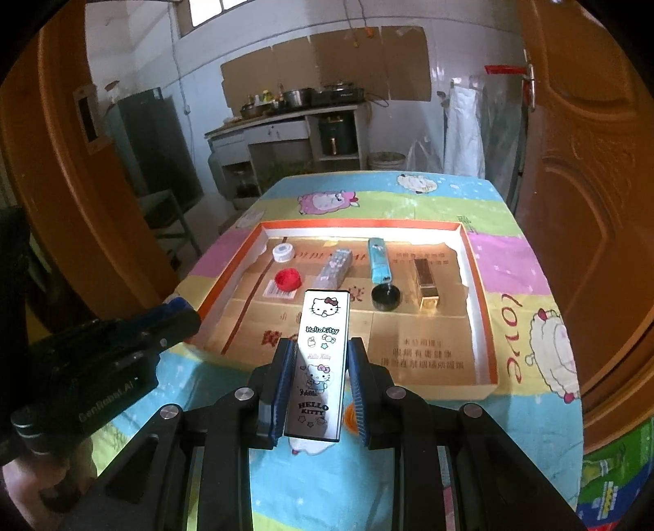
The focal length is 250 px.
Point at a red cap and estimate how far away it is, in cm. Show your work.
Pixel: (287, 279)
Edge pixels: (276, 285), (299, 274)
Size in the image = sqrt((299 - 276)^2 + (285 - 274)^2) = 25 px
Actual size ≈ 3.0 cm
Distance = focal length * actual size / size in the image = 250 * 3.0 / 25 = 30.0 cm
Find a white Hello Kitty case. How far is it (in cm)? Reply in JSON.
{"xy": [314, 413], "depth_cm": 10.1}
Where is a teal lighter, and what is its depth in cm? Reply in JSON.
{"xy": [380, 270], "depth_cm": 28.1}
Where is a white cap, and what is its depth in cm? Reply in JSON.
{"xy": [282, 253], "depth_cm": 33.9}
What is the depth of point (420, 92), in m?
1.41
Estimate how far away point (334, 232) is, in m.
0.36
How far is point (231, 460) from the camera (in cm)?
5.0
